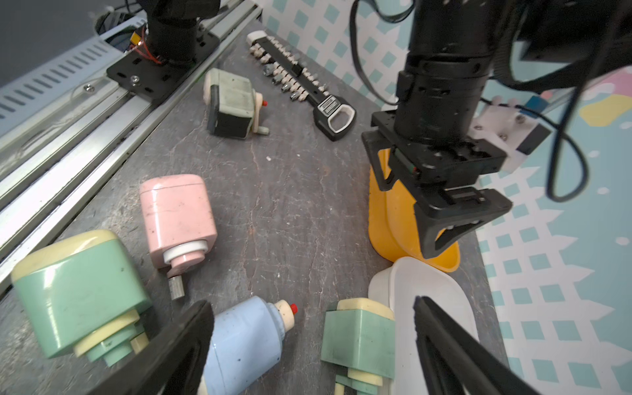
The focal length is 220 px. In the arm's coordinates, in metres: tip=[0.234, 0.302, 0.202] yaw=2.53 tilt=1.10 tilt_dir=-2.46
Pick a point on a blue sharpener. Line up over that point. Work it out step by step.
Blue sharpener: at (247, 342)
Spot straight below the gripper: (247, 327)
Offset right in the picture ≈ 0.000 m
Offset up in the picture ≈ -0.009 m
Picture right, in the arm's axes = (cos(yaw), sin(yaw)) = (cos(2.53), sin(2.53)) = (-0.819, 0.574)
Picture up, in the arm's axes = (-sin(yaw), cos(yaw)) = (-0.574, -0.819)
Move = offset right × picture right + offset up × picture up = 0.000 × (-0.819, 0.574) + (-0.009) × (-0.574, -0.819) = (0.005, 0.007) m
Target = tip + move = (0.234, 0.302) + (0.005, 0.007) = (0.239, 0.309) m
Length of the move = √(0.005² + 0.007²) = 0.009 m
Lined up before moving (within 0.02 m)? 0.009 < 0.02, so yes
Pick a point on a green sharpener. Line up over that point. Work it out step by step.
Green sharpener: at (356, 339)
Spot straight below the gripper: (247, 327)
Offset right in the picture ≈ 0.117 m
Offset up in the picture ≈ -0.006 m
Picture right, in the arm's axes = (cos(yaw), sin(yaw)) = (cos(2.53), sin(2.53)) = (-0.819, 0.574)
Picture up, in the arm's axes = (-sin(yaw), cos(yaw)) = (-0.574, -0.819)
Move = offset right × picture right + offset up × picture up = 0.117 × (-0.819, 0.574) + (-0.006) × (-0.574, -0.819) = (-0.092, 0.072) m
Target = tip + move = (0.234, 0.302) + (-0.092, 0.072) = (0.142, 0.374) m
Length of the move = √((-0.092)² + 0.072²) = 0.117 m
Lined up before moving (within 0.02 m)? 0.117 ≥ 0.02, so no
